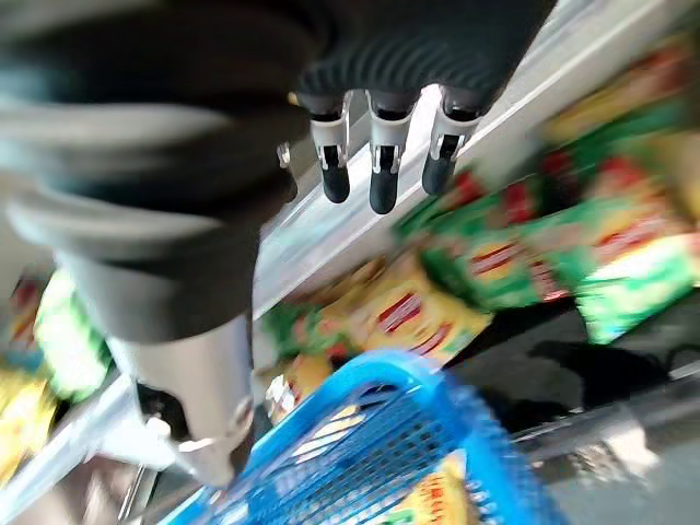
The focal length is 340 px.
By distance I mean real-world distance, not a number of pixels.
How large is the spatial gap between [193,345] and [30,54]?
46 mm

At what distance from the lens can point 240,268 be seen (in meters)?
0.060

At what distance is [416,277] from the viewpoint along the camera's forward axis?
1.608 feet

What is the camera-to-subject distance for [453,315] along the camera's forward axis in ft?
1.555

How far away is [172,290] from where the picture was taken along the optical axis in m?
0.055

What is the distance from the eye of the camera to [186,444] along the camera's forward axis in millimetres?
81

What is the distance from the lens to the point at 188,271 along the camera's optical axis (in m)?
0.054

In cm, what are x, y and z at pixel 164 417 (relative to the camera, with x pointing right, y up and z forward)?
(-3.7, -3.0, 7.5)

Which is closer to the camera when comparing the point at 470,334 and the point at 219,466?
the point at 219,466

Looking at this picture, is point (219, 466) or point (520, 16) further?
point (219, 466)

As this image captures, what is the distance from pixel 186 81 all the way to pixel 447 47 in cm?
4.9

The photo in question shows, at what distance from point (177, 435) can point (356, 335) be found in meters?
0.436

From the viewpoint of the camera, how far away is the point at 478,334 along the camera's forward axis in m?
0.479

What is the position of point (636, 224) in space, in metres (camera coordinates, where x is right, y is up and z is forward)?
(0.318, 0.057, 0.363)

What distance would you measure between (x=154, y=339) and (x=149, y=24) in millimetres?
47

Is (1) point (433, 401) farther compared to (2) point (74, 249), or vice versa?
(1) point (433, 401)

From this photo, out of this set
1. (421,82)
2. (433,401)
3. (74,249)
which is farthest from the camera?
(433,401)

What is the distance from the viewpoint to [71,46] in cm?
3.6

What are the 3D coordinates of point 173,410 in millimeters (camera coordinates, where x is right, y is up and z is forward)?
(-34, -28, 74)

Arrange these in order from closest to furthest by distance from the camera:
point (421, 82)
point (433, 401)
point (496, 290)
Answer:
point (421, 82) < point (433, 401) < point (496, 290)

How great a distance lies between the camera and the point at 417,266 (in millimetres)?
491

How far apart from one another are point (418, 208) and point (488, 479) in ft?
1.314
